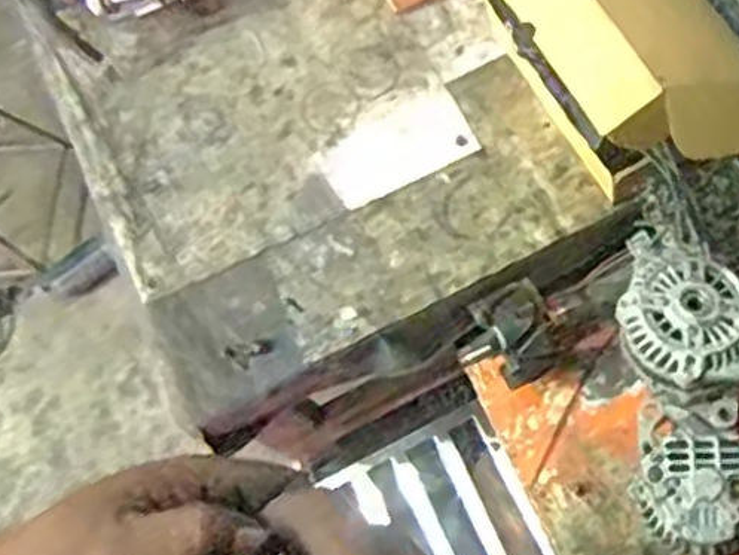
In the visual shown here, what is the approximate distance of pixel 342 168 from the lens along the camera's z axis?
1071mm

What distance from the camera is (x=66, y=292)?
169.3cm

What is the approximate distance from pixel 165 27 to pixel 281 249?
325mm

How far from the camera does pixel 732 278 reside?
0.865 metres

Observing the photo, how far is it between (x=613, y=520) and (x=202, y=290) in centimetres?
50.5

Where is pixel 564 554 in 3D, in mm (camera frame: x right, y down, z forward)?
(206, 290, 946)

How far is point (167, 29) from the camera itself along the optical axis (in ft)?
3.847

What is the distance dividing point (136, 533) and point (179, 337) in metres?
0.667

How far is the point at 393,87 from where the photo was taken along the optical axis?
1.084 m

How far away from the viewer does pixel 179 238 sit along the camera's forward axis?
1077mm

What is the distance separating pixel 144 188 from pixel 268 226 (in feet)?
0.479

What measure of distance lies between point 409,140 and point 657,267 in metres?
0.326

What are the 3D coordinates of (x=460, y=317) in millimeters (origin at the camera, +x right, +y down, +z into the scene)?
(104, 44, 1010)

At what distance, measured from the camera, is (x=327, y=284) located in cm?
102.7

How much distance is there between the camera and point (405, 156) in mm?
1055

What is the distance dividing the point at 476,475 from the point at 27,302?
0.806 meters

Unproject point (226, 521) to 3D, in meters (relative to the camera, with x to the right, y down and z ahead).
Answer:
(-0.049, 0.091, 0.365)

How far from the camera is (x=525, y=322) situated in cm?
93.4
